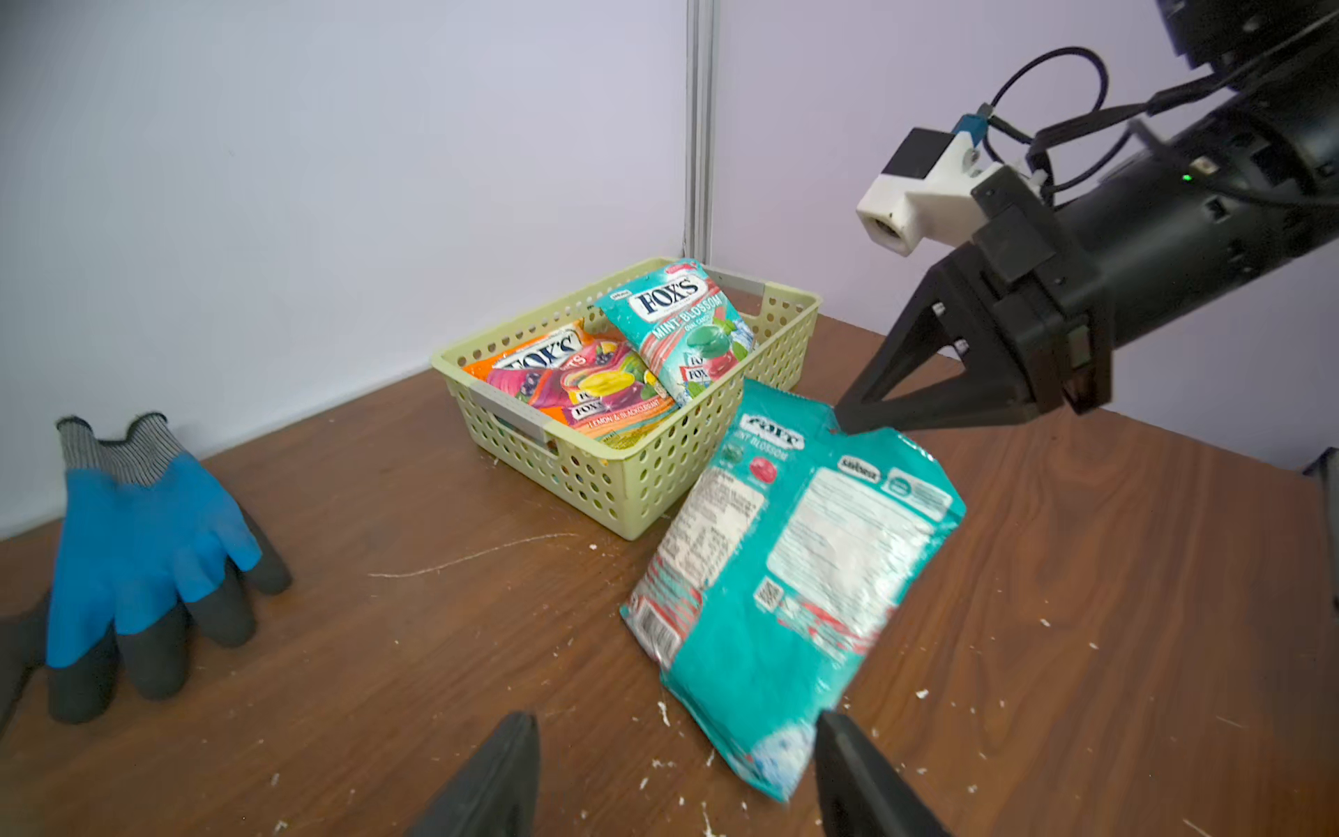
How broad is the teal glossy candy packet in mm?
approx. 118 mm

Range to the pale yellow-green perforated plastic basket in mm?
approx. 307 mm

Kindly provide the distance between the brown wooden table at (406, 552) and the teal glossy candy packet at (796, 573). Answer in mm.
approx. 270 mm

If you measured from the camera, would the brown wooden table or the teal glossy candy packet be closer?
the teal glossy candy packet

